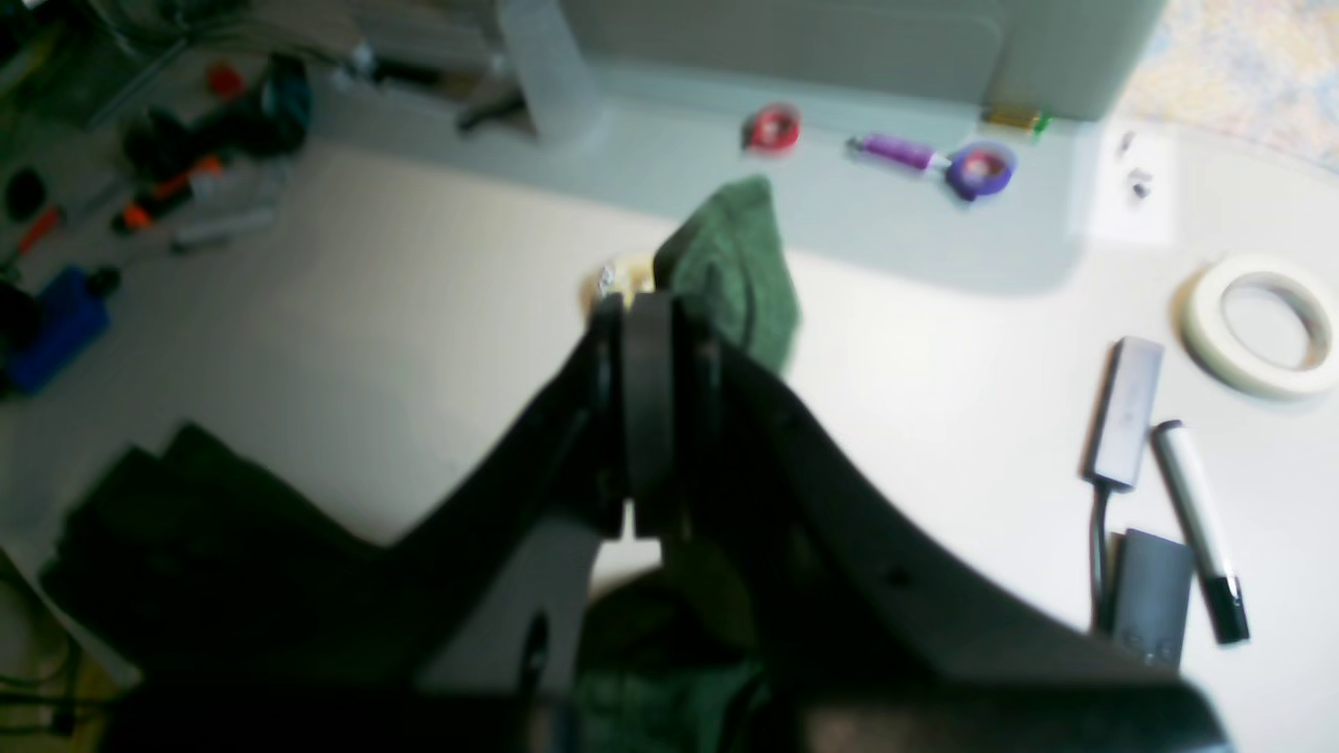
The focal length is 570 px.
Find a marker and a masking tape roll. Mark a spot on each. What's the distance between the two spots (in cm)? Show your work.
Marker: pixel (1199, 529), depth ~ 36.8 cm
Masking tape roll: pixel (1261, 325), depth ~ 42.6 cm
Difference in the image plane ~ 17.2 cm
Depth difference = 42.6 - 36.8 = 5.8 cm
Distance = sqrt(difference in the image plane**2 + depth difference**2) = sqrt(17.2**2 + 5.8**2) = 18.2 cm
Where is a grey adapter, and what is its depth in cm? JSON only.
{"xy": [1125, 414], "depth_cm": 40.6}
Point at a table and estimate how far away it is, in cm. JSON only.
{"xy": [365, 313], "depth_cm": 57.4}
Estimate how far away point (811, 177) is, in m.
0.557
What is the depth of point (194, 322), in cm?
60.4
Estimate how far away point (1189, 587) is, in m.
0.353
